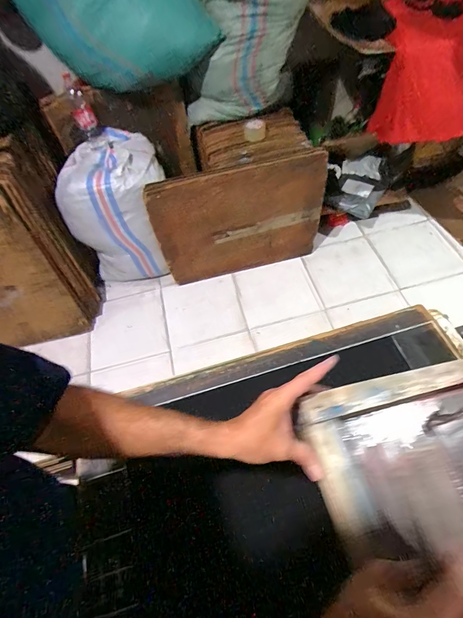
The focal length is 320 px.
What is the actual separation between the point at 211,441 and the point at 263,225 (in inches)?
53.81

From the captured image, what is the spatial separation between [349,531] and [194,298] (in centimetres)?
143.5

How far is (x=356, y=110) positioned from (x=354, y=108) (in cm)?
1.6

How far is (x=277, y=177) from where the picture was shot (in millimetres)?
1406

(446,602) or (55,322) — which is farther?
(55,322)

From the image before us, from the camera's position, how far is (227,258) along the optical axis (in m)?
1.74

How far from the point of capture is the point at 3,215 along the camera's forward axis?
1.22 m

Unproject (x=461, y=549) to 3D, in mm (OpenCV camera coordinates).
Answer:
(206, 215, 283)

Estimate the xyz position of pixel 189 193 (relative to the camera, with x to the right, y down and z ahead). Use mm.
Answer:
(-177, -489, 1355)

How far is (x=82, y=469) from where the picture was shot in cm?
60.1

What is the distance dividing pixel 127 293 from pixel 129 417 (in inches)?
59.95

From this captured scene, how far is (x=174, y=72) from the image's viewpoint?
145.4cm

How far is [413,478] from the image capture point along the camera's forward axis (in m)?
0.33

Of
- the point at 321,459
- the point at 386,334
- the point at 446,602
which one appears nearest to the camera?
the point at 446,602

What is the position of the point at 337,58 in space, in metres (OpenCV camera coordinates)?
(0.502, -1.183, 1.511)

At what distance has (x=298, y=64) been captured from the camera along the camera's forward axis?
1.48 m

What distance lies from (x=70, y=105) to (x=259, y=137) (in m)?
0.83

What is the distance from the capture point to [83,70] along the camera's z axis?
1.40m

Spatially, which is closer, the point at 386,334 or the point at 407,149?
the point at 386,334

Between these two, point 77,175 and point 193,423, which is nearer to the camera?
point 193,423

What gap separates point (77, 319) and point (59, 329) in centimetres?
9.7

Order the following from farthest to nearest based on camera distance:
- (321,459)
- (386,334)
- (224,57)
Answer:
(224,57) → (386,334) → (321,459)

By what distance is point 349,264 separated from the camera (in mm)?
1800
